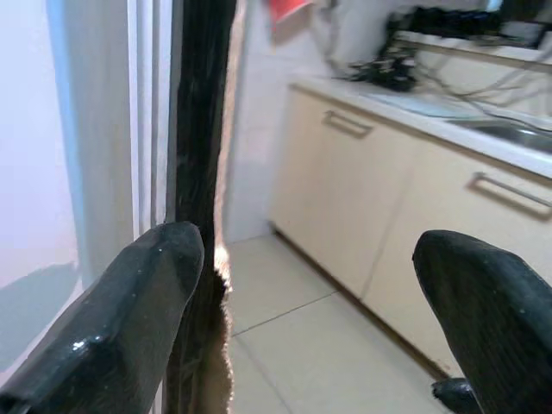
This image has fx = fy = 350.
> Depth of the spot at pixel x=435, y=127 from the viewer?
About 912 millimetres.
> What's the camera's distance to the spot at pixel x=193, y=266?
About 92 millimetres.
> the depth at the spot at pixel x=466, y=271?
About 76 millimetres.
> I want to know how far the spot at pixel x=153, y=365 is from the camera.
About 70 millimetres.
